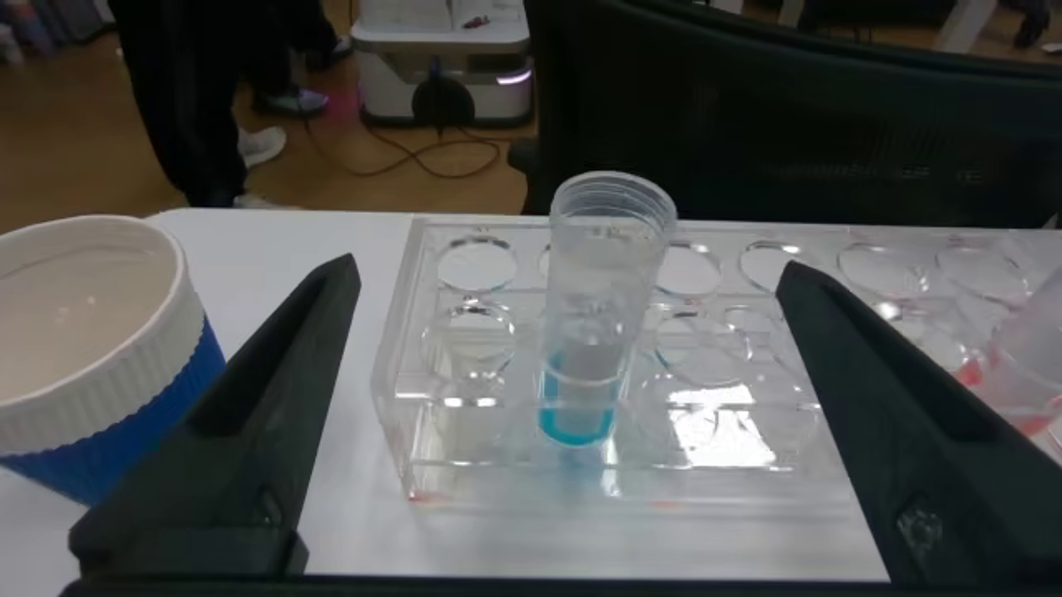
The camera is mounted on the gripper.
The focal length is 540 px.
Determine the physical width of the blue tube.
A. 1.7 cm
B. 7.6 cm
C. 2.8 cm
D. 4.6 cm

C

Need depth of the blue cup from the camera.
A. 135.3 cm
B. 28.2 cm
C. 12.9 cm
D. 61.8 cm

C

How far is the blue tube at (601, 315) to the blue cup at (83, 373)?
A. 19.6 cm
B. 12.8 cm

B

